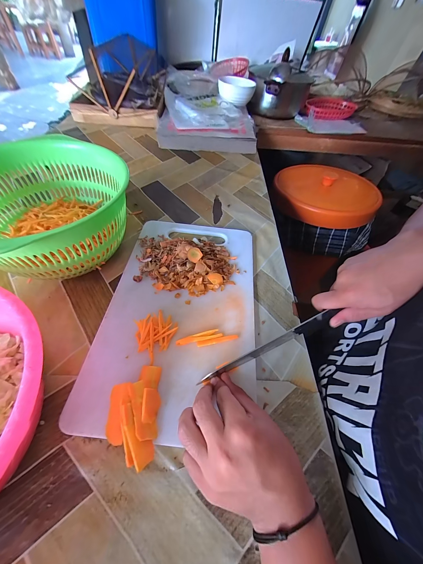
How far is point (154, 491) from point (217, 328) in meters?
0.17

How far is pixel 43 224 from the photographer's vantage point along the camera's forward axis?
1.017ft

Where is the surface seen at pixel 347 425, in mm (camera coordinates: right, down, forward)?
(127, 134, 199)

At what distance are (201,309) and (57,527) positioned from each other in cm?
23.4

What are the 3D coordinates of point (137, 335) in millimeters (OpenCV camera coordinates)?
(-93, 67, 268)

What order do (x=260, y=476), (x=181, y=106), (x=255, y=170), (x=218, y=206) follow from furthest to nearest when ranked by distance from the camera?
(x=181, y=106)
(x=255, y=170)
(x=218, y=206)
(x=260, y=476)

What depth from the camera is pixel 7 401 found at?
18.5 centimetres

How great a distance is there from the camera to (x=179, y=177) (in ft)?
1.71

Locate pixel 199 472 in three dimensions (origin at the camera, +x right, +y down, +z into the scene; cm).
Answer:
(-1.0, 15.2, 17.0)

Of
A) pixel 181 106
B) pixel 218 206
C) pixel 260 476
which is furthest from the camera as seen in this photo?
pixel 181 106

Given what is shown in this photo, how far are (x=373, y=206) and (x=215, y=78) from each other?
67.6 cm

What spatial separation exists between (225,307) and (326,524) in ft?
0.75

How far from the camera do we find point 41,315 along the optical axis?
28.1cm

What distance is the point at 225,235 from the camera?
393mm

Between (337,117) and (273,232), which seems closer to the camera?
(273,232)

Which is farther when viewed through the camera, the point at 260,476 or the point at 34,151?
the point at 34,151

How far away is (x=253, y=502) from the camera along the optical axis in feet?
0.52

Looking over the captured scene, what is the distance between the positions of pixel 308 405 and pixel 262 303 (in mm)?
138

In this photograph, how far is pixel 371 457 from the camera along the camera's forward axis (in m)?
0.17

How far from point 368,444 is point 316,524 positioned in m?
0.07

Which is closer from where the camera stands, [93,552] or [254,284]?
[93,552]

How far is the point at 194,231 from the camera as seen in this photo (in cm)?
39.7

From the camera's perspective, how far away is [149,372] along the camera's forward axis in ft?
0.80
